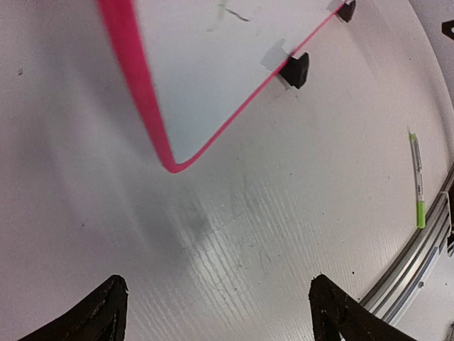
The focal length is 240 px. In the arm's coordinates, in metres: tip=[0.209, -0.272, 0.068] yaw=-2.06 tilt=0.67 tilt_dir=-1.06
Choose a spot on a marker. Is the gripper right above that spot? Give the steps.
Marker: at (415, 147)
Spot straight below the gripper: (182, 252)
Error right in the picture ≈ 0.338 m
Error up in the picture ≈ 0.099 m
Picture right, in the arm's axes = (cos(yaw), sin(yaw)) = (cos(-2.06), sin(-2.06)) = (-0.470, -0.883)
Picture up, in the arm's axes = (-sin(yaw), cos(yaw)) = (0.883, -0.470)
Move = error right × picture right + error up × picture up = 0.338 × (-0.470, -0.883) + 0.099 × (0.883, -0.470) = (-0.071, -0.345) m
Target = tip + move = (0.209, -0.272) + (-0.071, -0.345) = (0.138, -0.617) m
Length of the move = √((-0.071)² + (-0.345)²) = 0.352 m
Lined up (within 0.02 m)? 0.352 ≥ 0.02, so no
